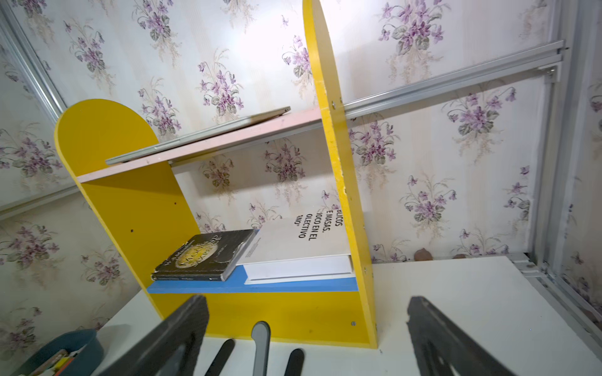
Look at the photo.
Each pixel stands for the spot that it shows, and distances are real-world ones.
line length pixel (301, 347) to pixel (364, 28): 62.4 centimeters
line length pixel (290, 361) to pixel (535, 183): 62.0 centimeters
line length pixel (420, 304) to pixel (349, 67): 48.5 centimeters
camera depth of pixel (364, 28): 43.7 centimeters
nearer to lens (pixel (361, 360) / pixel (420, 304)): Pixel (420, 304)
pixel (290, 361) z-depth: 40.1 centimeters
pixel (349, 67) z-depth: 46.9 centimeters
